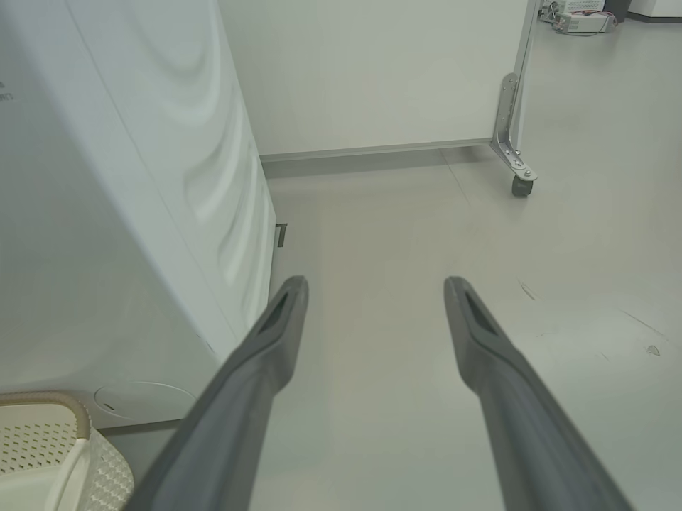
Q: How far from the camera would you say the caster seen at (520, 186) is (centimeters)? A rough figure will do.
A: 80 cm or so.
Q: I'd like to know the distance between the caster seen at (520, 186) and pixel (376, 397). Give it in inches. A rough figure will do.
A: They're about 24 in apart.
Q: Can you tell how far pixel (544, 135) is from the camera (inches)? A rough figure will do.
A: 43 in from the camera.
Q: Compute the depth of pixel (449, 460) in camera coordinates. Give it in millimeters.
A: It's 399 mm away.
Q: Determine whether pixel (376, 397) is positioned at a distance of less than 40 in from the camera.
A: yes
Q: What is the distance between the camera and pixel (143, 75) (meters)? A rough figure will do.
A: Its depth is about 0.30 m.
